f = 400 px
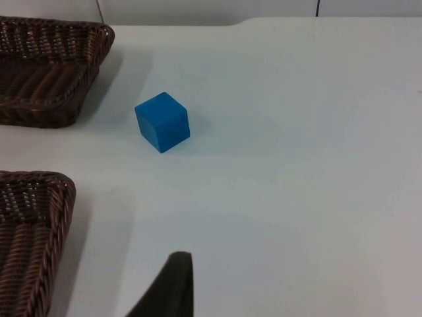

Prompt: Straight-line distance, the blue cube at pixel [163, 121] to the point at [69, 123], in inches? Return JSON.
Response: {"result_in": 6.0}

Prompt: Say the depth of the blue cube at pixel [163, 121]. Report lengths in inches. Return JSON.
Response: {"result_in": 19.5}

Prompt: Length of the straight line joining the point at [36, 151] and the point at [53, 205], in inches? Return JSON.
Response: {"result_in": 5.9}

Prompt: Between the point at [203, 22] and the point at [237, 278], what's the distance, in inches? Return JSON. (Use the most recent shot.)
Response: {"result_in": 20.3}

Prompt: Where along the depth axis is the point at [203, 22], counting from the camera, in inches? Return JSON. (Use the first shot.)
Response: {"result_in": 29.5}

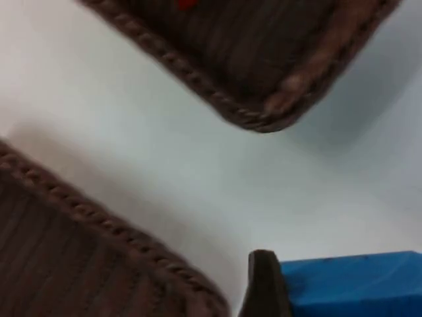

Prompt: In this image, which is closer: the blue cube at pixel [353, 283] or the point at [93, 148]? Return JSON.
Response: {"result": "blue cube at pixel [353, 283]"}

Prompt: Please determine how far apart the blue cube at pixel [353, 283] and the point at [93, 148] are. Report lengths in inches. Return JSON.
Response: {"result_in": 11.4}

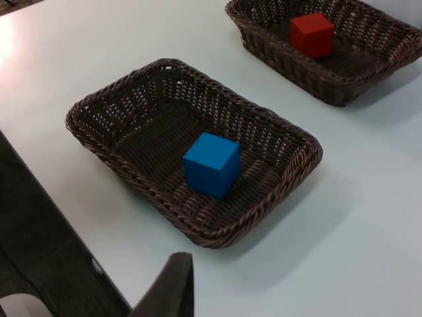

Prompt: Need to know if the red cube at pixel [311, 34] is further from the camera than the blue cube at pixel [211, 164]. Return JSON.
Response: {"result": true}

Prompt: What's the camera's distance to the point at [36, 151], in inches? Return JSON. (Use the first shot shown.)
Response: {"result_in": 21.4}

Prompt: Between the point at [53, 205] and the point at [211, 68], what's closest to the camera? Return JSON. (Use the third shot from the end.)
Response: {"result": "point at [53, 205]"}

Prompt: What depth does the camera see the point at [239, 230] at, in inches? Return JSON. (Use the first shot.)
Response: {"result_in": 17.5}

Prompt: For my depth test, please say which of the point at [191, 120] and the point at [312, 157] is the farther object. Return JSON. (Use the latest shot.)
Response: {"result": "point at [191, 120]"}

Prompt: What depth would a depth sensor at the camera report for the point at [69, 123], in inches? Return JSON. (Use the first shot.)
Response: {"result_in": 22.1}

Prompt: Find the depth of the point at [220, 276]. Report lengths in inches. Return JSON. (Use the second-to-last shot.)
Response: {"result_in": 12.8}

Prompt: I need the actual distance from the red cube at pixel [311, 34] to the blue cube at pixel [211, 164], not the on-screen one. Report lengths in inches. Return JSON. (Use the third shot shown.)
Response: {"result_in": 11.9}

